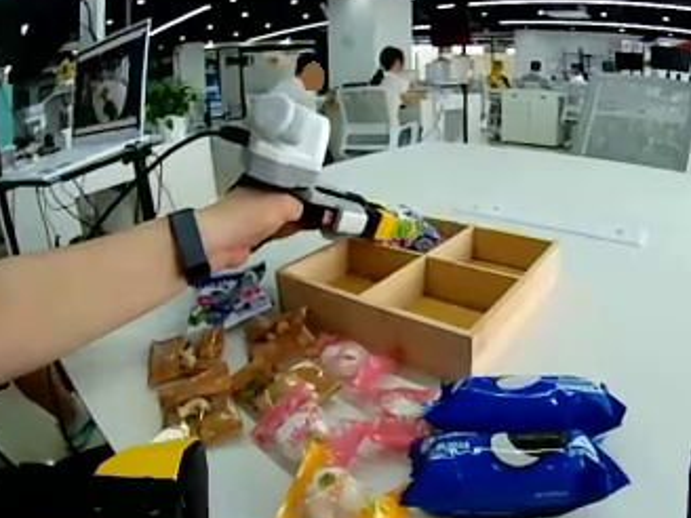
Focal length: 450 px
Prompt: What distance is the box at (413,331) from the camera at? Tell me briefly.
Response: It's 12 in away.

Prompt: How far off is the yellow packet at (340,512) from whoever took this picture? Tell me briefly.
Response: The depth is 8 in.

Prompt: What's the camera's distance to pixel (306,434)? Tell me briefly.
Response: Pixel (306,434) sits about 10 in away.

